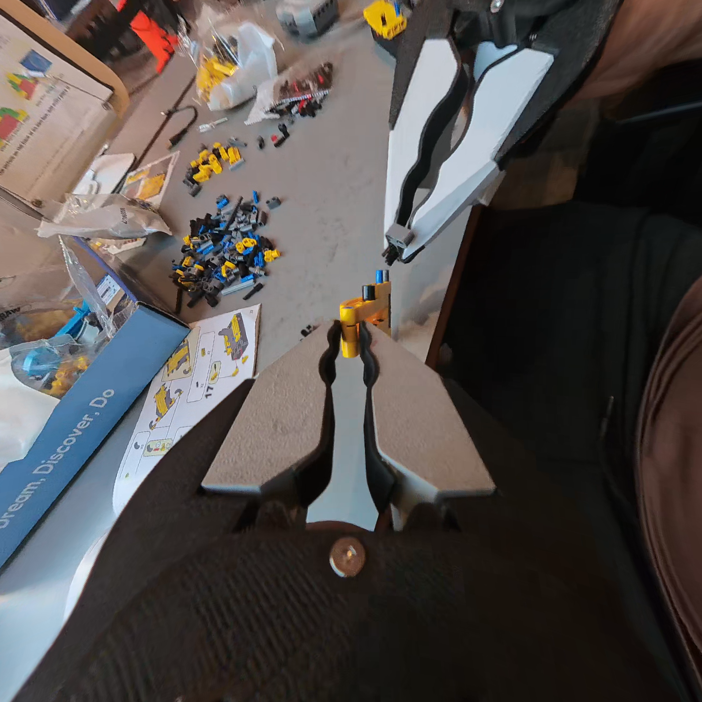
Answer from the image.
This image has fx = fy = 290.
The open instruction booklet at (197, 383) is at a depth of 10.7 in.
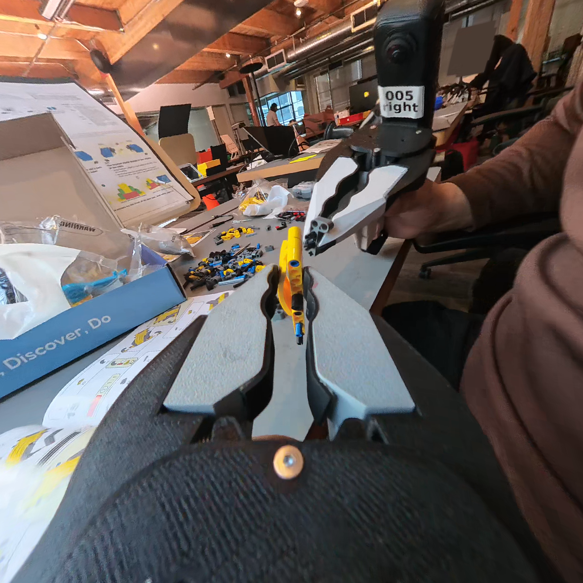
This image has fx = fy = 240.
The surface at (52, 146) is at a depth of 17.8 in.
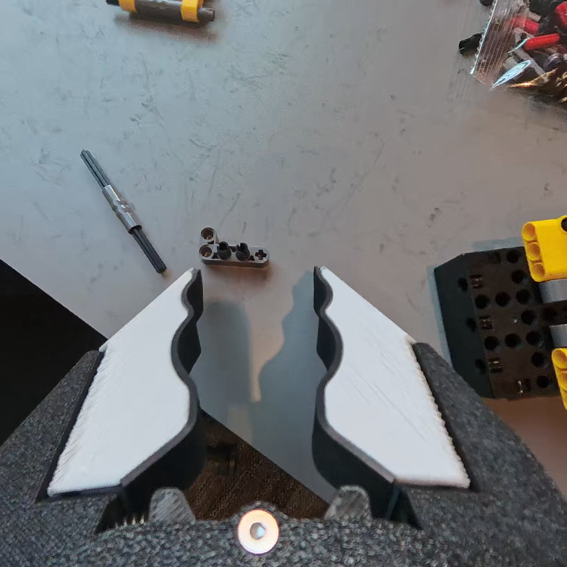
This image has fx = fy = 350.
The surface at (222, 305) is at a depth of 6.2 in.
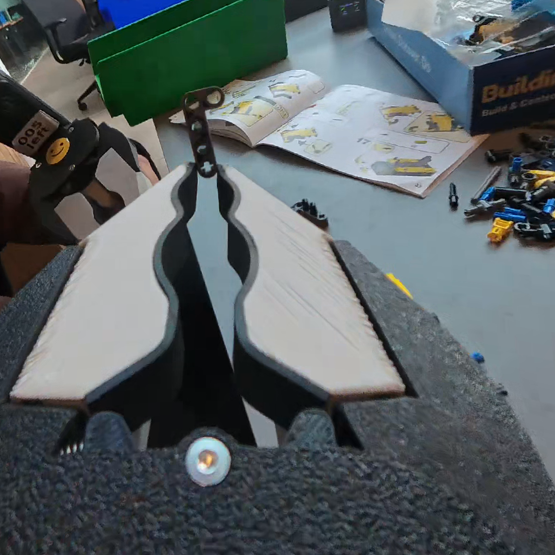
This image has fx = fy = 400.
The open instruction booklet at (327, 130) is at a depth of 14.7 in.
